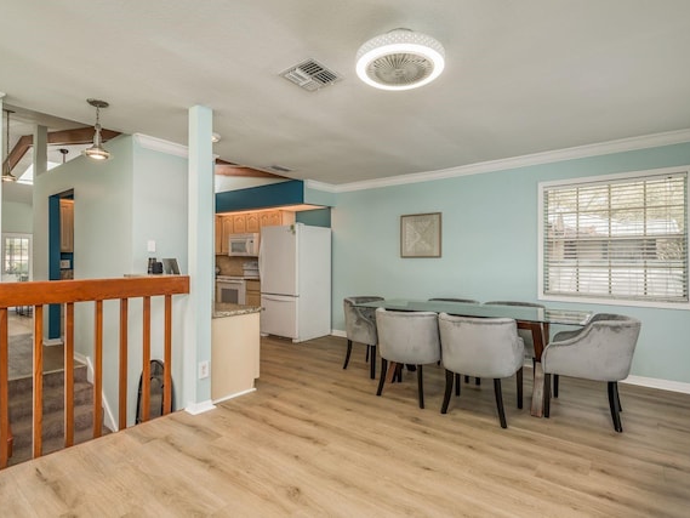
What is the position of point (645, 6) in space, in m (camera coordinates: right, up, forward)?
(1.40, 1.17, 1.66)

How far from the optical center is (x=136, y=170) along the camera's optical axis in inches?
141

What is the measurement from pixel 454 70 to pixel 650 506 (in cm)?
256

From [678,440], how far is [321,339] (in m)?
4.09

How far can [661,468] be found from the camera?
2065 mm

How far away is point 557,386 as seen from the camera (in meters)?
3.25

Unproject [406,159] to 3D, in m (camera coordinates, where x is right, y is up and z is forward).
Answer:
(0.73, 1.17, 4.31)

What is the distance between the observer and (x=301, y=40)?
78.4 inches

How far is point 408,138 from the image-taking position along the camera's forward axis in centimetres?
357

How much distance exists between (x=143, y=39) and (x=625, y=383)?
4.79 metres

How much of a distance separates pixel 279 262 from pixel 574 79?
4.24 meters

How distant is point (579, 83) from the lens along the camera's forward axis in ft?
7.88

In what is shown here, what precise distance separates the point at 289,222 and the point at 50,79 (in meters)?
3.90

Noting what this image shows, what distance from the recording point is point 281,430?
2580 mm

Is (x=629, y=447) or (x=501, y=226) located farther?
(x=501, y=226)

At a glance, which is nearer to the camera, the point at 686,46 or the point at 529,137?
the point at 686,46

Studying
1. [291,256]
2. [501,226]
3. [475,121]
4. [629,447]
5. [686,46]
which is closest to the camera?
[686,46]

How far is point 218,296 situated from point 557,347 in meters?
5.68

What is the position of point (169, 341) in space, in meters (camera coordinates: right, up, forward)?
(-1.30, -0.61, 2.77)

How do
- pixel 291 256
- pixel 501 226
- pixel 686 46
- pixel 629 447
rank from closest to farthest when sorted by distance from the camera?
1. pixel 686 46
2. pixel 629 447
3. pixel 501 226
4. pixel 291 256

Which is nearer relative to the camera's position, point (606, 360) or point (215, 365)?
point (606, 360)

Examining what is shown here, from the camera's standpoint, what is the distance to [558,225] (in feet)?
13.0

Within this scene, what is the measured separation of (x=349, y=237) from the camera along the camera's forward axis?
574cm
